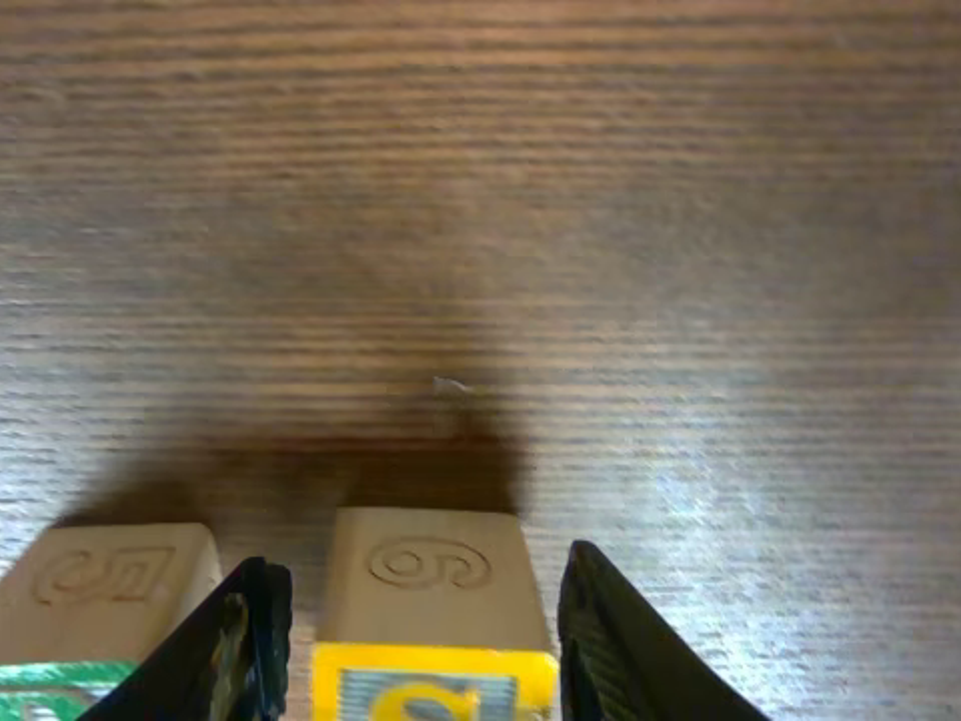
range to the yellow-faced block at pixel (427, 599) from gripper tips: 1.5 cm
